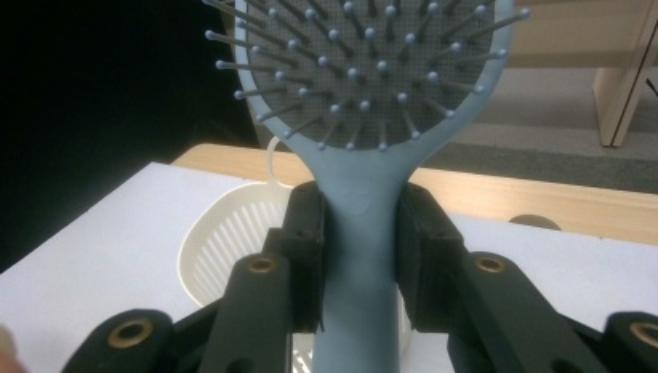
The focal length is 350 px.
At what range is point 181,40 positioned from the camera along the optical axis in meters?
1.263

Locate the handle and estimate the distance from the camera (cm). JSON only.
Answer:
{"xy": [359, 258], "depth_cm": 9.1}

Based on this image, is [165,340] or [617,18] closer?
[165,340]

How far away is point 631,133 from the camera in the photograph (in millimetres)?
1450

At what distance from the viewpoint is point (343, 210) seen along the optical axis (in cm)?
9.2

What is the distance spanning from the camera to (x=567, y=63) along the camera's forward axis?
133.1 cm

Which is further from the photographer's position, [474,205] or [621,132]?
[621,132]

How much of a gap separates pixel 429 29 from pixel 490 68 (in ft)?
0.056

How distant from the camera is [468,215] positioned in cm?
35.6

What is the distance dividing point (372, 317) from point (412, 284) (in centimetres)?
1.8

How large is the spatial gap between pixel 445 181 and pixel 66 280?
0.458 meters

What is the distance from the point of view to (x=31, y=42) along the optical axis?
2.804ft

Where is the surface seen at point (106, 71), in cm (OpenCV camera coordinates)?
(-66.8, -34.6, 102.8)

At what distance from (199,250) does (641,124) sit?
1910 millimetres

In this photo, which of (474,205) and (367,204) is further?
(474,205)

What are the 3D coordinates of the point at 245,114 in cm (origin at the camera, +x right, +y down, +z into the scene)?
(-38.9, -33.7, 162.1)

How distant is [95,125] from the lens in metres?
1.009

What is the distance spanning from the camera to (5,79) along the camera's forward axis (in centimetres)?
81.5
